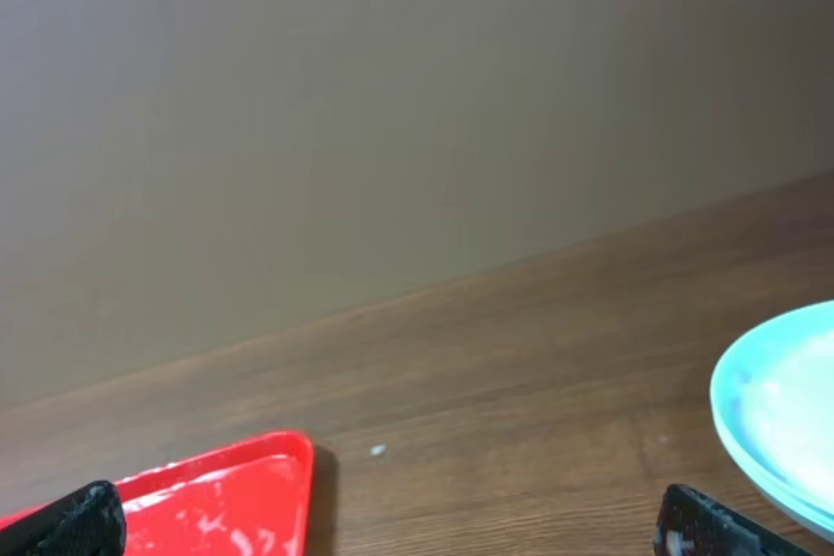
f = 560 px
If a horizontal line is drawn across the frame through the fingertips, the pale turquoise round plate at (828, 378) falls above it.
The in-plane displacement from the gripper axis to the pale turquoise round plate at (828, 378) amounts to 25.7 centimeters right and 10.3 centimeters down.
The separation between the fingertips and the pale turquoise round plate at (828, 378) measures 34.5 centimeters.
